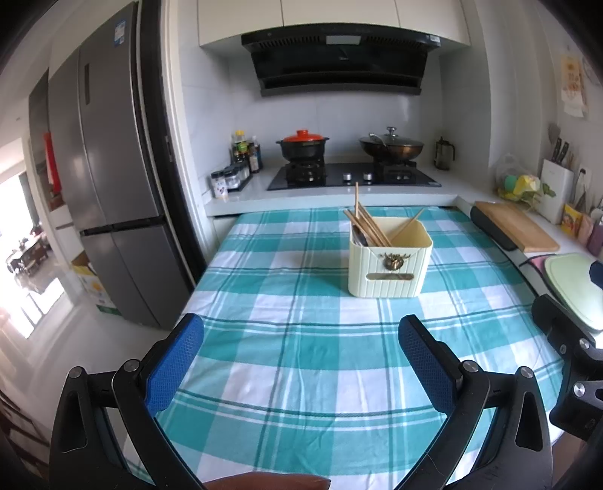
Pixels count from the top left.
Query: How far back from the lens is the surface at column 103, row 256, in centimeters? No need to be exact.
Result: roughly 104 centimeters
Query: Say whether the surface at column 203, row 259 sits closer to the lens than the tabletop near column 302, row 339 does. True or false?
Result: false
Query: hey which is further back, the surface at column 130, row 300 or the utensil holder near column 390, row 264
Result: the surface at column 130, row 300
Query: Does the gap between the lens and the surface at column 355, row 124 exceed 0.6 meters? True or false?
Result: true
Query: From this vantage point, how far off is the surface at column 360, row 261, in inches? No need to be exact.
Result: roughly 17 inches
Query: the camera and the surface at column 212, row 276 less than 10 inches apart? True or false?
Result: false
